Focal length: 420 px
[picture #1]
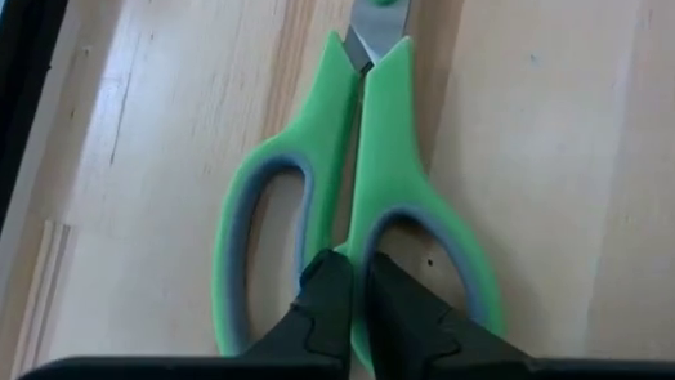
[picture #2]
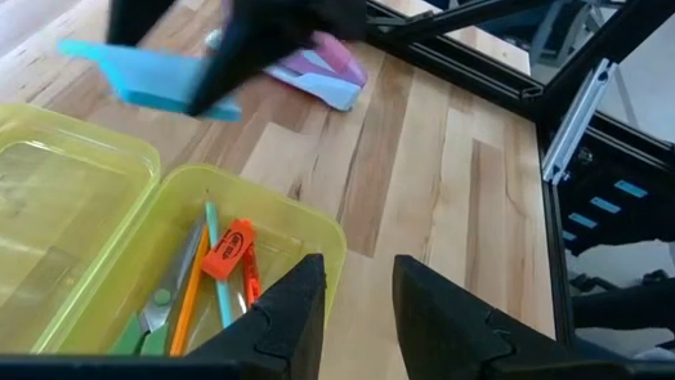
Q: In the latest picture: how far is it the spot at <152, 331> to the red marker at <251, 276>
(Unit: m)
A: 0.074
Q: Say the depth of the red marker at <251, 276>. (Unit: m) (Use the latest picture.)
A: 0.299
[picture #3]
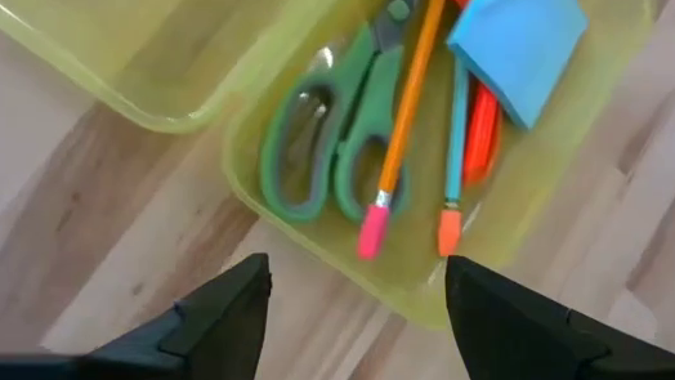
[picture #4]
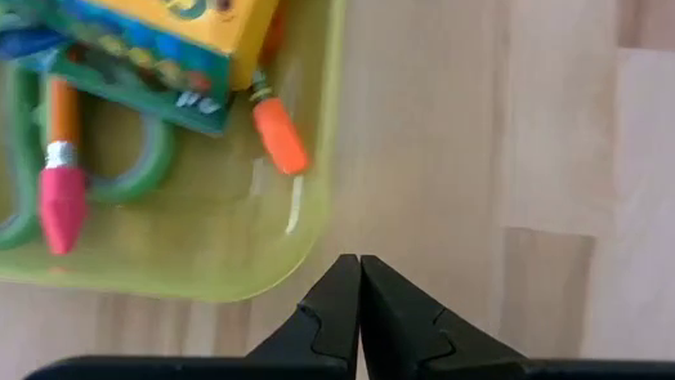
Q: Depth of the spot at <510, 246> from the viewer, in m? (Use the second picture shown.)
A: 0.413
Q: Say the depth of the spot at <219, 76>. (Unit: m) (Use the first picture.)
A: 0.119
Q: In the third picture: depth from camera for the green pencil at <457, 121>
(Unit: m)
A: 0.224
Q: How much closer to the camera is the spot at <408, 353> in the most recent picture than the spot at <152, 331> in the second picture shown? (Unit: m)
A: 0.193
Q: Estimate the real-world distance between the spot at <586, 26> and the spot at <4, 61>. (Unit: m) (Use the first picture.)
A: 0.165
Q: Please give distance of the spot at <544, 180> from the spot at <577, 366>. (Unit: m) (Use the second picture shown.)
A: 0.502
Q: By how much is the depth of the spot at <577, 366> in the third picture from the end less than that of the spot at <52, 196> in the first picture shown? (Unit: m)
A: 0.085
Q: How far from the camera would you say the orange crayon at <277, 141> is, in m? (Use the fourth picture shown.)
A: 0.132
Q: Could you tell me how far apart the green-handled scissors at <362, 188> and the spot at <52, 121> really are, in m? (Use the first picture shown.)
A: 0.102
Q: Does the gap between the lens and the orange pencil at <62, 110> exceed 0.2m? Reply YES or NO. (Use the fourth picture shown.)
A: NO.
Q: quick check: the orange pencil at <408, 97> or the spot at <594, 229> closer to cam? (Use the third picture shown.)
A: orange pencil at <408, 97>
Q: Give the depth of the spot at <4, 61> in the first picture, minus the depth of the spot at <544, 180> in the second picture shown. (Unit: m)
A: -0.365
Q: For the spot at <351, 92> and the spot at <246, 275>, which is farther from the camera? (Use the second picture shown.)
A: spot at <351, 92>
